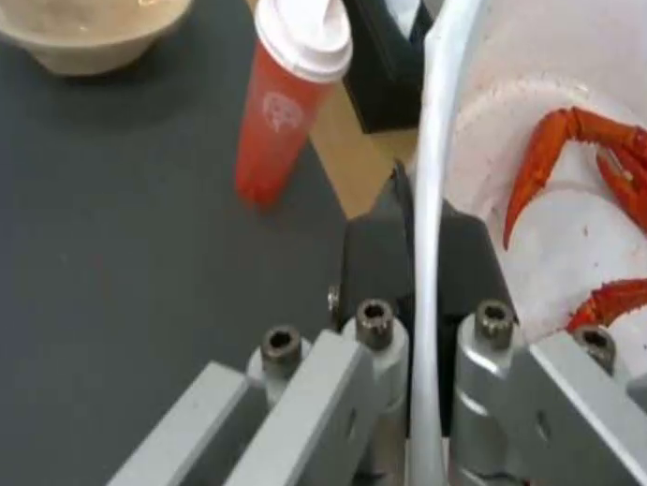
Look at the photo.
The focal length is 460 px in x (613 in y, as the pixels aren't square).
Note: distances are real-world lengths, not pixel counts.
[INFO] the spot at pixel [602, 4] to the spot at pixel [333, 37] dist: 259 millimetres
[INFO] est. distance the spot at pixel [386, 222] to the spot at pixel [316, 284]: 412 millimetres
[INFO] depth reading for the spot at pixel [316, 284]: 526 millimetres
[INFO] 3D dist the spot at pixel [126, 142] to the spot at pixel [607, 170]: 467 millimetres
